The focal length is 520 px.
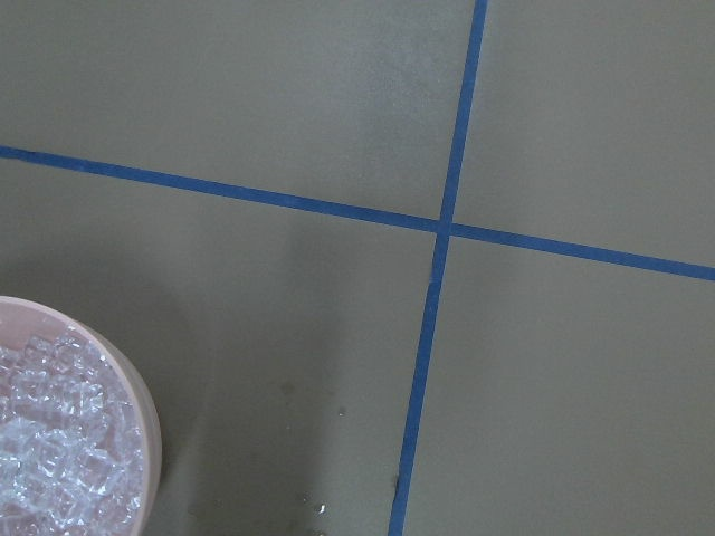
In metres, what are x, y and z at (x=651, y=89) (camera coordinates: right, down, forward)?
(0.238, -0.144, 0.419)

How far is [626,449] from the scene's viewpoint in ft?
1.245

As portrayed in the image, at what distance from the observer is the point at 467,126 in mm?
414

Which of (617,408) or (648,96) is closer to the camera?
(617,408)

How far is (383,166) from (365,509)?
0.258m

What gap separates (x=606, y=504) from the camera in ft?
1.227

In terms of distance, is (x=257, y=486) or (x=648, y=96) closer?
(x=257, y=486)

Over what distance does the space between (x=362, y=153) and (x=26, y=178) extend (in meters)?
0.267

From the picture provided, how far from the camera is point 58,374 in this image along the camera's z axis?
13.75 inches

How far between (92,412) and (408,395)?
8.59 inches

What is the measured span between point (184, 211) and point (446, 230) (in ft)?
0.672

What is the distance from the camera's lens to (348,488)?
14.77 inches

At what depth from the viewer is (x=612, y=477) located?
1.236ft

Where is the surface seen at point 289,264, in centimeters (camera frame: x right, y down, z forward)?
(-5.3, -0.2, 39.9)

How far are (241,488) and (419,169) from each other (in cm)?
27.5

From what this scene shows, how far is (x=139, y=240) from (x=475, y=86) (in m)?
0.294

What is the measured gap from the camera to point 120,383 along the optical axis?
13.58 inches

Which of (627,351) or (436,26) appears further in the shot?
(436,26)

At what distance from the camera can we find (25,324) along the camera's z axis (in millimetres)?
344

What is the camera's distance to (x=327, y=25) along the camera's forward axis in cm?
42.7

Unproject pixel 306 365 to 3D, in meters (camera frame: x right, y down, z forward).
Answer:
(-0.039, 0.075, 0.388)
